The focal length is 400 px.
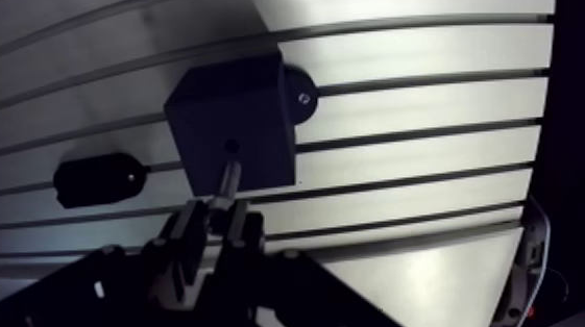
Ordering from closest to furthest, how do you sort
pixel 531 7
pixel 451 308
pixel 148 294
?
pixel 148 294 < pixel 531 7 < pixel 451 308

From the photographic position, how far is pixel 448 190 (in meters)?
0.369

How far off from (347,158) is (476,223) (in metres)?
0.171

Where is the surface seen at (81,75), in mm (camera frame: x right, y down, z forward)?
(-181, -77, 305)

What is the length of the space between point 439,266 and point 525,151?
0.158m

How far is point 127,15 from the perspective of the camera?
0.274 metres

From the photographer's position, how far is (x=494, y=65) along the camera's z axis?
29.6 cm

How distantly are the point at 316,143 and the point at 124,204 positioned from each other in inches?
7.93

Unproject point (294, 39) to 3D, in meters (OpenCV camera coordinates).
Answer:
(0.002, -0.094, 0.292)

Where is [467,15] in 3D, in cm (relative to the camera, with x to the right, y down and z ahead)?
(13.9, -11.9, 28.0)

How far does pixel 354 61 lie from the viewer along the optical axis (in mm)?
299

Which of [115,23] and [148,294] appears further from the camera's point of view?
[115,23]

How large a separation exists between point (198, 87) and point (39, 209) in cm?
27.4

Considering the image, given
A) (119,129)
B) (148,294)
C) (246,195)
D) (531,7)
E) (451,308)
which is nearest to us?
(148,294)

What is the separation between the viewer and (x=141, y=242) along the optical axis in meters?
0.407

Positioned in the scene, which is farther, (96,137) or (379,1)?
(96,137)

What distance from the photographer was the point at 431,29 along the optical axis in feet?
0.926

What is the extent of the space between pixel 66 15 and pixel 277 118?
7.78 inches

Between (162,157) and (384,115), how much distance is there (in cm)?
19.7

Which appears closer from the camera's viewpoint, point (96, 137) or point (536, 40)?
point (536, 40)

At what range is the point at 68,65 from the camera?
293mm

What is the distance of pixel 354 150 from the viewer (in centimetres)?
34.4

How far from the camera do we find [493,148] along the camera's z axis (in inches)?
13.44
